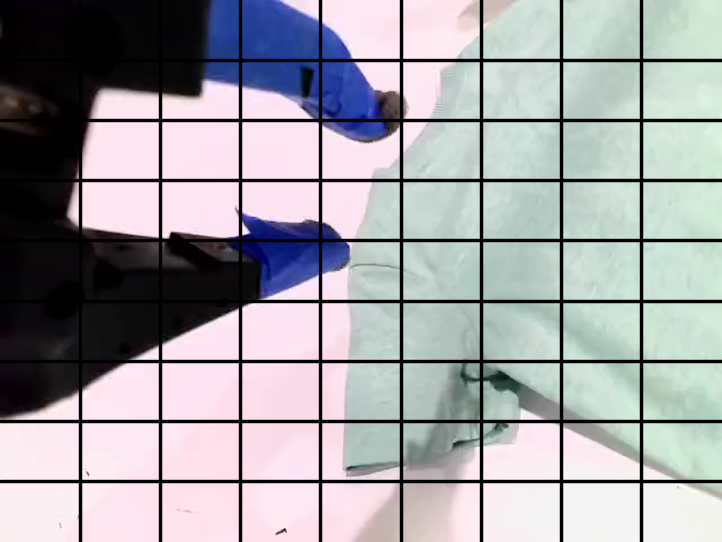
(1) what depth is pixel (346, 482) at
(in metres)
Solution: 0.153
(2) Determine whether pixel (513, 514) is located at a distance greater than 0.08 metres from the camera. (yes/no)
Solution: yes
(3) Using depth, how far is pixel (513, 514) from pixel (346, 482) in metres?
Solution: 0.057
